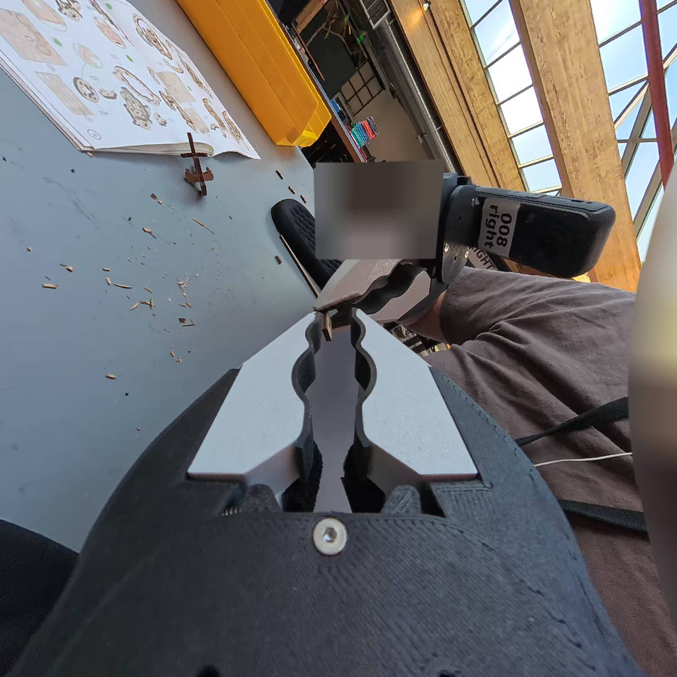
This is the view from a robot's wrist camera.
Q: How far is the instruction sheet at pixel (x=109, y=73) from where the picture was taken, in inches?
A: Roughly 7.7 in
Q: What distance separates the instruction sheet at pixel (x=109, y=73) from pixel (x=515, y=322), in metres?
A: Roughly 0.431 m
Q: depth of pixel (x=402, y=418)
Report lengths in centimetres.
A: Roughly 7.7 cm
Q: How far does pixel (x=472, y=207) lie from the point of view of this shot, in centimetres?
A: Roughly 21.5 cm
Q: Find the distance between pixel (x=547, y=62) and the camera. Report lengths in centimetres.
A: Roughly 322.8 cm
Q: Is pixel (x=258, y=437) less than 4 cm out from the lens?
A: Nope
